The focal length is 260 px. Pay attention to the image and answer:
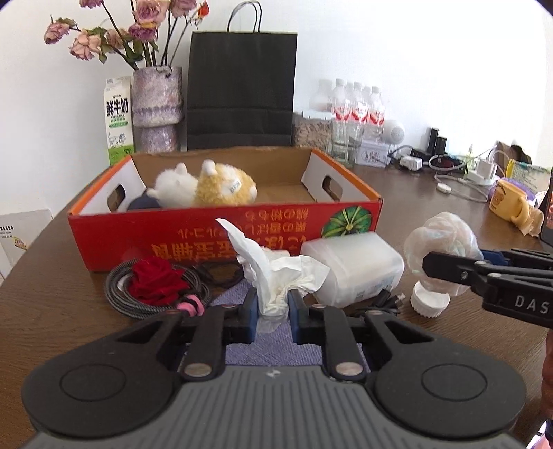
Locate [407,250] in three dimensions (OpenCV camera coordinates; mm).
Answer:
(106, 16, 186)

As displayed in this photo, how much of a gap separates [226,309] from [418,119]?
37.29 inches

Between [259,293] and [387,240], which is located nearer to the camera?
[259,293]

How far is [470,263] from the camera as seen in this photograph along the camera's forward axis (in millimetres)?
138

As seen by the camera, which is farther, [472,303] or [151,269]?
[472,303]

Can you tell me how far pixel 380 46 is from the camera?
608mm

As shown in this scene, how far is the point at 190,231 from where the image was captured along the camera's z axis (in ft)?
0.755

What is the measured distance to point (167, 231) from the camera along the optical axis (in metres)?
0.225

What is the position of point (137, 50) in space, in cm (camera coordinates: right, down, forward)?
(-32.8, -43.3, 44.0)

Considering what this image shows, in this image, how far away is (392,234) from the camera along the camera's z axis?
34.4 cm

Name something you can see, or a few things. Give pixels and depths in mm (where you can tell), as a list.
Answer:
- yellow mug (506, 204)
- black paper bag (242, 90): 544 mm
- milk carton (119, 121): 527 mm
- plush toy (207, 187): 226 mm
- box (202, 229): 231 mm

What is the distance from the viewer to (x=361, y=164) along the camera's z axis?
2.163 feet

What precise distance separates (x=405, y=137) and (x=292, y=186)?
58.6 centimetres

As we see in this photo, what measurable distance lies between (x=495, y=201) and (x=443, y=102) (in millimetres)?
494

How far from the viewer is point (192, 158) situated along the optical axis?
1.358 feet

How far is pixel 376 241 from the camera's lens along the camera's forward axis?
0.809ft

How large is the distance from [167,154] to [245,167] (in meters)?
0.140

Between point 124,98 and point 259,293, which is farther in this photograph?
point 124,98
